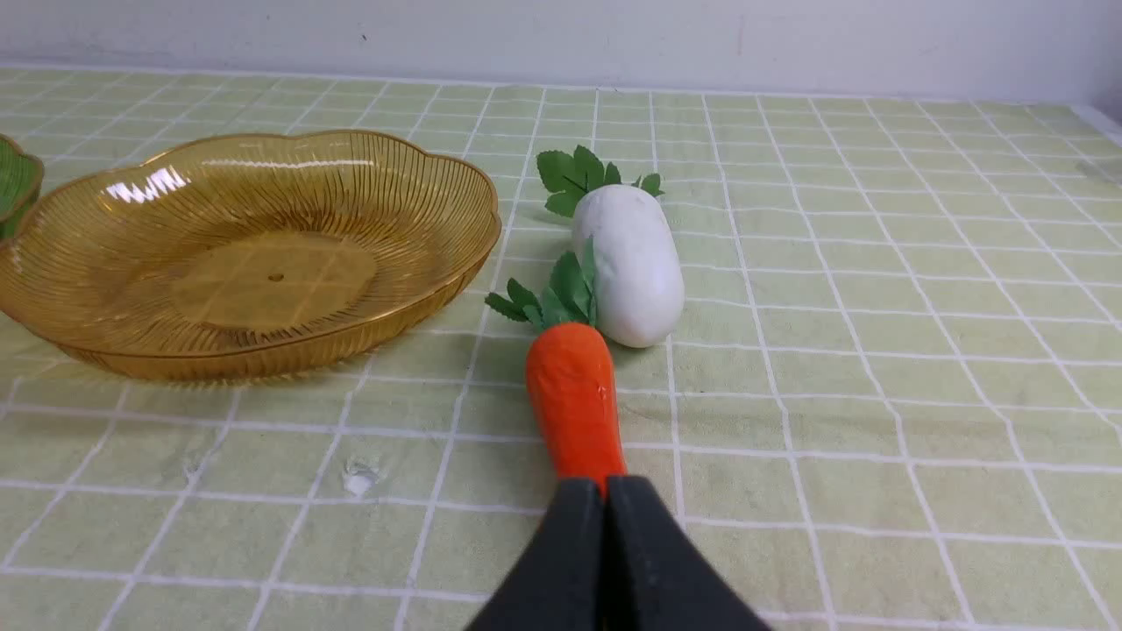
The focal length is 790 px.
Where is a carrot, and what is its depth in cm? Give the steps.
Location: (571, 373)
Opposite edges: (536, 415), (616, 404)
Size in pixels = sqrt((616 - 536)**2 + (415 - 404)**2) = 81 px
True size ~ 3.2 cm
Depth = focal length * true size / size in pixels = 790 * 3.2 / 81 = 31.2 cm
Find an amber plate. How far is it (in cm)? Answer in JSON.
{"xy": [239, 259], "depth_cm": 45.7}
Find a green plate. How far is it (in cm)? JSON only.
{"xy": [21, 167], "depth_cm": 46.5}
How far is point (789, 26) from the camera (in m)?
0.707
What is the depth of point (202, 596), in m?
0.274
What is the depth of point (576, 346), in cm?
32.5
